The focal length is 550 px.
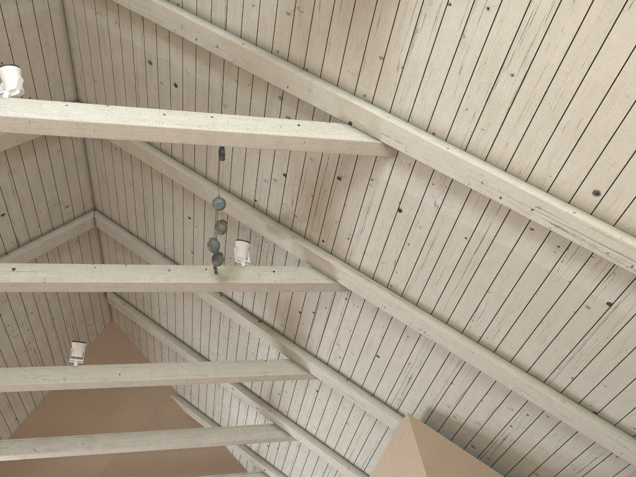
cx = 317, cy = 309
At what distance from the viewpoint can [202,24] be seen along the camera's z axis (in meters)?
1.72

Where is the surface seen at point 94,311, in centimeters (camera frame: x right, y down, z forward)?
(-135, 1, 330)

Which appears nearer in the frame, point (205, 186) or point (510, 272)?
point (510, 272)

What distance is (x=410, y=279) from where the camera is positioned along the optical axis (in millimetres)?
1880

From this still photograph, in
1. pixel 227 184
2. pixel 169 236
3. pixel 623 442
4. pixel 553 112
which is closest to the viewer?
pixel 553 112

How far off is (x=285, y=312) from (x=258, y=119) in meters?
1.01

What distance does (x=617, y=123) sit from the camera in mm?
1259

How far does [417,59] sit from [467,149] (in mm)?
271

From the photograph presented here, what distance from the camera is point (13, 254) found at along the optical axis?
8.31 feet

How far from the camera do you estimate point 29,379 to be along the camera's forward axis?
2.21 meters

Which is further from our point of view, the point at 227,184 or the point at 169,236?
the point at 169,236

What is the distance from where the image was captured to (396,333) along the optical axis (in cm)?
207

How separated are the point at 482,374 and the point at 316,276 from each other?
2.29 feet

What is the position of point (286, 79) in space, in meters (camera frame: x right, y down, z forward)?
(-0.10, -0.70, 1.66)

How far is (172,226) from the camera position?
8.26ft

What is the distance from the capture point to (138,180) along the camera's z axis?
247 cm

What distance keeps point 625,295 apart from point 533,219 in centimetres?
33

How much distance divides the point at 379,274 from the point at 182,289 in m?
0.70

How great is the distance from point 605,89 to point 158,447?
7.99 ft

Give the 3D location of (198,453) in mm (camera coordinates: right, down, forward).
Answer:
(-782, 943, 3571)

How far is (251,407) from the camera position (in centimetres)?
309

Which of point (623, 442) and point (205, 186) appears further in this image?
point (205, 186)

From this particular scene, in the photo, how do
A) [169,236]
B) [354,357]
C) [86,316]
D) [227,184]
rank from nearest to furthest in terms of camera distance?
[227,184], [354,357], [169,236], [86,316]
